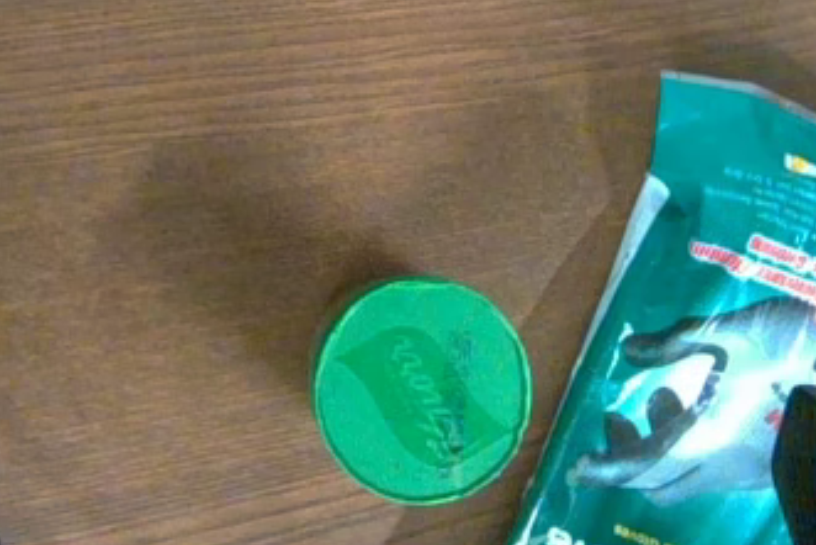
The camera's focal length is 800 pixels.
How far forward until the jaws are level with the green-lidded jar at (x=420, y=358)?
around 121 millimetres
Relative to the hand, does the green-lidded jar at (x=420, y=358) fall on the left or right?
right
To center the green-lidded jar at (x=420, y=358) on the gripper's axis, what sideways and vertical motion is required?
11 millimetres right, 91 millimetres down
